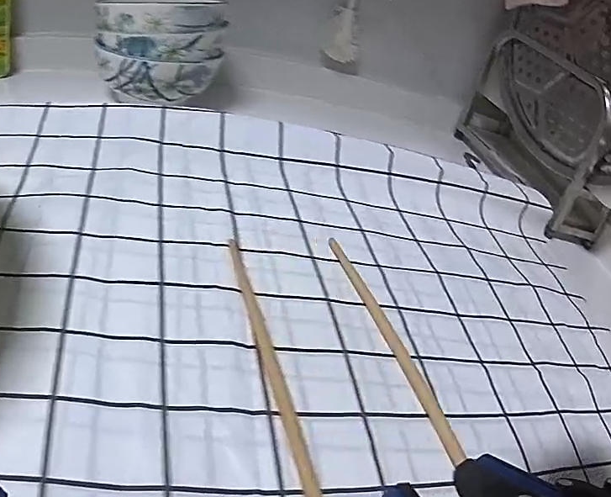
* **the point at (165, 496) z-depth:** 17.0 centimetres
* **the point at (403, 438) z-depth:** 23.1 centimetres
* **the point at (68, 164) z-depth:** 33.2 centimetres
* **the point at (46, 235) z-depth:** 26.7 centimetres
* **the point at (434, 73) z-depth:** 61.8 centimetres
